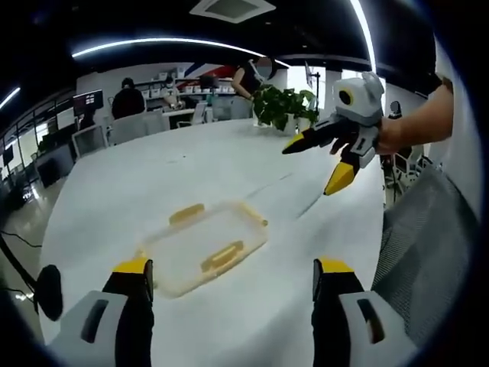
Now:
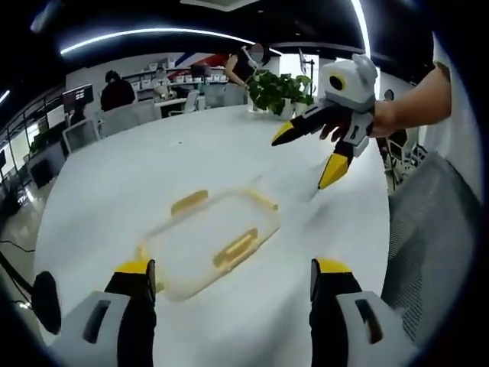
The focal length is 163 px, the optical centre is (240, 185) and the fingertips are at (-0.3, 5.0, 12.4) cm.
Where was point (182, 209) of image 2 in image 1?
[178, 221]
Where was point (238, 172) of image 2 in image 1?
[235, 187]
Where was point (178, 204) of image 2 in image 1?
[176, 215]
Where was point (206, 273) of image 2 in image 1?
[195, 276]
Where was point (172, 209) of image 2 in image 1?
[170, 220]
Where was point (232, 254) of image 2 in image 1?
[218, 262]
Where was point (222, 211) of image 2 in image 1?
[216, 223]
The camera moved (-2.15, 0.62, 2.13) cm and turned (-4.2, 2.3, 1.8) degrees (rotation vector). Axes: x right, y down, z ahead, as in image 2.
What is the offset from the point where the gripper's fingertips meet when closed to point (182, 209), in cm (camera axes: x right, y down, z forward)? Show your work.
Same point in image 1: (178, 221)
Lens distortion: small
Corrected for the turn = (178, 221) rotated by (4.2, -2.3, -1.8) degrees = (172, 211)
Shift in x = 172 - 182 = -10 px
Pixels from centre = 172 - 240 = -68 px
Depth = (focal length * move right - pixels from centre * move ahead) / shift = (163 * (-2.15) - (-68) * 2.13) / (-10) = (-350.45 - (-144.84)) / (-10) = -205.61 / (-10) = 20.6 cm
Right of the camera ~ -7.7 cm
Down from the camera ~ 3.3 cm
From the fingertips = (right, down, depth) - fingertips = (-7.7, 3.3, 20.6) - (-0.3, 5.0, 12.4) = (-7.4, -1.7, 8.2) cm
Between the fingers? no
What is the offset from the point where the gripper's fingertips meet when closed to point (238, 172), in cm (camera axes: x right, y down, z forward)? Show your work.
Same point in image 1: (235, 187)
Lens distortion: too large to triangulate
Estimated depth ~ 33.1 cm
Right of the camera = (x - centre x) * depth / focal length = (238 - 240) * 33.1 / 163 = -0.4 cm
Down from the camera = (y - centre y) * depth / focal length = (172 - 185) * 33.1 / 163 = -2.6 cm
From the fingertips = (right, down, depth) - fingertips = (-0.4, -2.6, 33.1) - (-0.3, 5.0, 12.4) = (-0.1, -7.6, 20.7) cm
Between the fingers? no
